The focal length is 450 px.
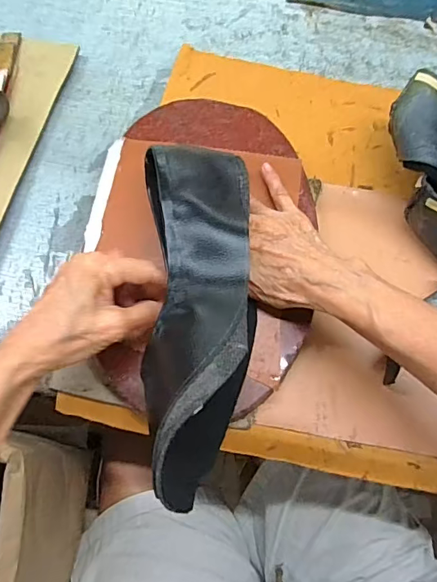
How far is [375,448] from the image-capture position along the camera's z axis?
36.2cm

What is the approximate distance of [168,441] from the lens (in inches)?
9.09

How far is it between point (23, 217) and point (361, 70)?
1.313ft

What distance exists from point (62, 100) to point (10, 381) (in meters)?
0.33

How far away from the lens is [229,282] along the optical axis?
307 mm

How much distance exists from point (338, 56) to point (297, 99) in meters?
0.09

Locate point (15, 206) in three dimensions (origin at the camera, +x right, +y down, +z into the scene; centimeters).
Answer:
(-19.1, -8.0, 42.3)

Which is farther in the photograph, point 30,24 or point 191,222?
point 30,24

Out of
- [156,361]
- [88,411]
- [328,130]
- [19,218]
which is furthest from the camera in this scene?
[328,130]

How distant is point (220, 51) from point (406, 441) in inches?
17.62

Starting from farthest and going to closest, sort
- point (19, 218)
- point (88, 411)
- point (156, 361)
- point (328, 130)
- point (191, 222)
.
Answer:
point (328, 130)
point (19, 218)
point (88, 411)
point (191, 222)
point (156, 361)

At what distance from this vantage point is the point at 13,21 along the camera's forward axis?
0.51 meters

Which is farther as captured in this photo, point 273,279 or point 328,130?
point 328,130

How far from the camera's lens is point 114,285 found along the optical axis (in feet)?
1.00

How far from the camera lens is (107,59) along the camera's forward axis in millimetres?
494

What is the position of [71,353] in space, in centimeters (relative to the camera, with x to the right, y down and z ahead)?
(-9.3, 3.9, 28.7)

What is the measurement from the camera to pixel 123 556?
455 millimetres

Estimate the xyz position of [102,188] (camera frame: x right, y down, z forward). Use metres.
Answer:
(-0.106, -0.094, 0.409)

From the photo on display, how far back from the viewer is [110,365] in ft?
1.15

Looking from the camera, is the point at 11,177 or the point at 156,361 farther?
the point at 11,177

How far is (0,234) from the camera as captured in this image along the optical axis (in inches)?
16.26

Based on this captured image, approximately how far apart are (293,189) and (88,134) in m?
0.22

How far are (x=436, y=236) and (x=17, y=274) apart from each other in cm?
37.3
